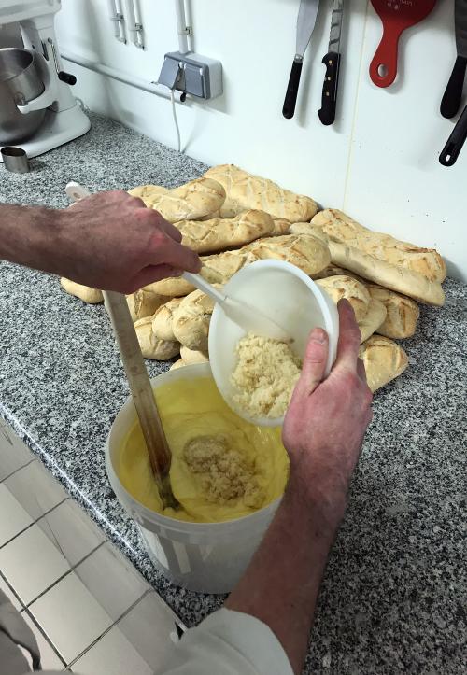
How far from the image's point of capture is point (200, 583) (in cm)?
60

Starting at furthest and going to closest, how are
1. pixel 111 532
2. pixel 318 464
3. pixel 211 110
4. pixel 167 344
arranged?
pixel 211 110, pixel 167 344, pixel 111 532, pixel 318 464

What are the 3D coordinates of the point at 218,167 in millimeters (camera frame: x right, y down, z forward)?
(-36, -392, 1188)

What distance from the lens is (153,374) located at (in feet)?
2.81

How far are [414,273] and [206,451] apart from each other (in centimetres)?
48

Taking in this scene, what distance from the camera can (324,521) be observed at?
43 centimetres

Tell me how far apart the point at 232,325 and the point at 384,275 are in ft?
1.20

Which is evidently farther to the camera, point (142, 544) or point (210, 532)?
point (142, 544)

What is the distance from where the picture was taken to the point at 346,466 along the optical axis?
456mm

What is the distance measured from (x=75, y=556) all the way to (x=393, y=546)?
1.93ft

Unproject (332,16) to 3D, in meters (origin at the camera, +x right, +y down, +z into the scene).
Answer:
(0.17, -0.55, 0.88)

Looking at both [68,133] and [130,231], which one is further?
[68,133]

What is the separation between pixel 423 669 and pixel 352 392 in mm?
305

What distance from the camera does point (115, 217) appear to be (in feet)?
1.82

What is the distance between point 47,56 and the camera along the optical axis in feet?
4.28

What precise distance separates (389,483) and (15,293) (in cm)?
77

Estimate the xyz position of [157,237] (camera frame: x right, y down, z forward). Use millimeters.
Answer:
(-79, -103, 534)

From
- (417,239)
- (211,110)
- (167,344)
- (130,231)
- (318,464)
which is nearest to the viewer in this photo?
(318,464)

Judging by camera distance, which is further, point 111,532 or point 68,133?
point 68,133

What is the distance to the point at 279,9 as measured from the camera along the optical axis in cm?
98

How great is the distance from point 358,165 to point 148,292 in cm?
49

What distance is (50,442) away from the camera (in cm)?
75

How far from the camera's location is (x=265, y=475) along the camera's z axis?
0.62 m
